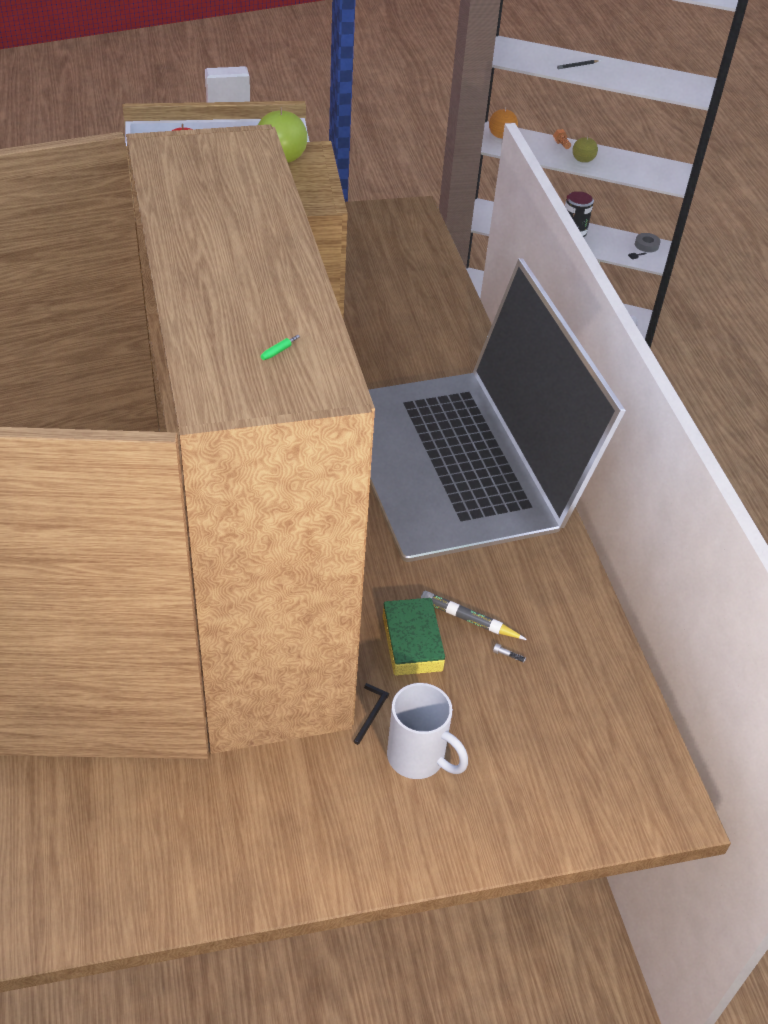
Query: If you stretched a string from the plug at x=278, y=348 straight to point x=438, y=473, how long would it be, in metres?
Result: 0.7 m.
Query: From the camera's point of view, which is nearer: the plug at x=278, y=348 or the mug at x=419, y=746?
Result: The plug.
Query: Given 0.8 m, is the hex key at x=373, y=712 nearer the camera than that?
Result: No.
Query: Tell me how far it is between point x=101, y=421 and the laptop at x=493, y=435. In metres, please.
Result: 0.6 m.
Query: What distance separates the laptop at x=493, y=435 from the camera, in metres?
Result: 1.8 m.
